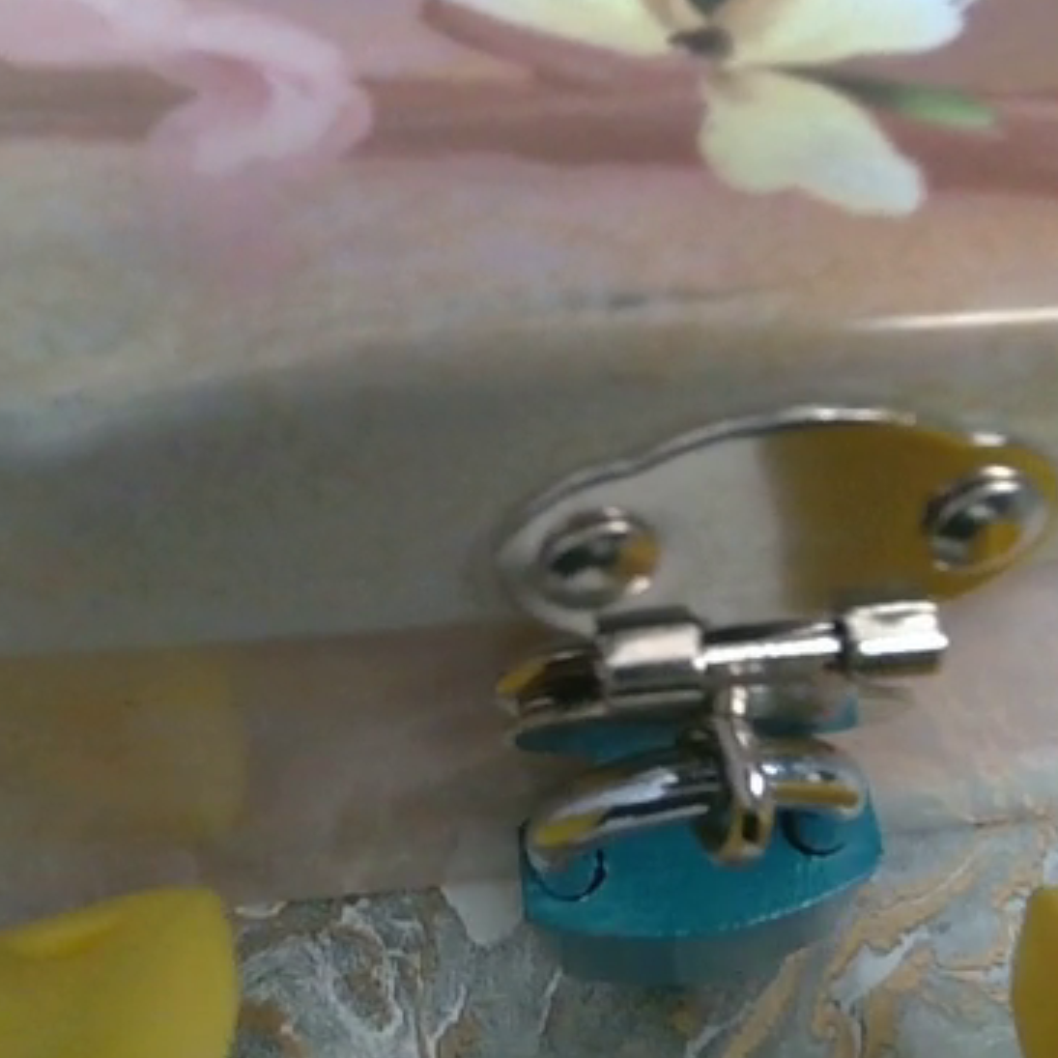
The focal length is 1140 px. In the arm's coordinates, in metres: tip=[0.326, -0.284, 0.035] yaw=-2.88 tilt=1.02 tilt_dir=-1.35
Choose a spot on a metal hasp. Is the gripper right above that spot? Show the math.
Metal hasp: at (749, 569)
Where the gripper would land: (621, 954)
Error right in the picture ≈ 0.002 m
Error up in the picture ≈ 0.007 m
Picture right, in the arm's axes = (cos(yaw), sin(yaw)) = (cos(-2.88), sin(-2.88)) = (-0.966, -0.259)
Picture up, in the arm's axes = (-sin(yaw), cos(yaw)) = (0.259, -0.966)
Move = error right × picture right + error up × picture up = 0.002 × (-0.966, -0.259) + 0.007 × (0.259, -0.966) = (0.000, -0.007) m
Goal = tip + move = (0.326, -0.284) + (0.000, -0.007) = (0.326, -0.291) m
Distance to move = √(0.000² + (-0.007)²) = 0.007 m
Lined up (within 0.02 m)? 0.007 < 0.02, so yes
